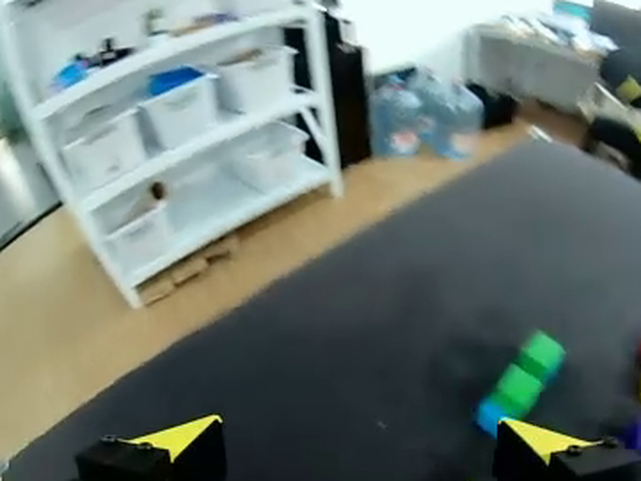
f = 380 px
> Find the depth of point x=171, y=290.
158.5 centimeters.
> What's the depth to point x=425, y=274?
45.1 centimeters.
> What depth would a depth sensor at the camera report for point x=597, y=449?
5.9 centimeters.
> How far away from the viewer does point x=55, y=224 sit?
238.6 centimeters.
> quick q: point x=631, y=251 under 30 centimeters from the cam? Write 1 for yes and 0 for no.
0
